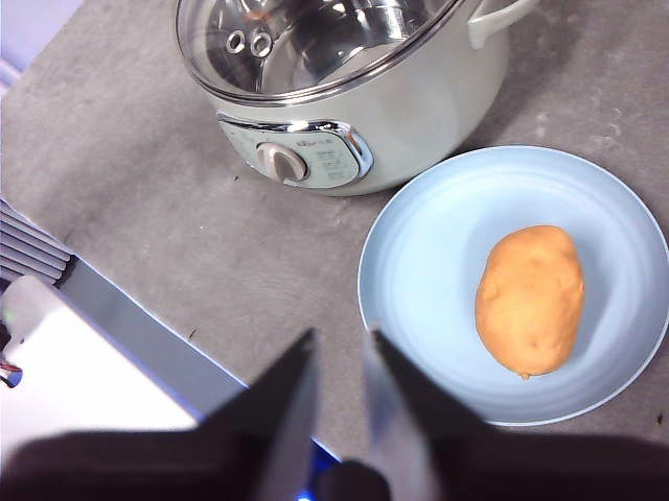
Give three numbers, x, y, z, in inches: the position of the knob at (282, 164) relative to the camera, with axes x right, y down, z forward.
[-1.7, -2.4, 13.5]

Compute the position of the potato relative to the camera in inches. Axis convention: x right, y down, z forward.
[4.3, 1.0, 10.8]

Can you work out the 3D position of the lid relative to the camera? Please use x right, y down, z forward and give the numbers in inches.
[-3.1, -6.6, 15.7]

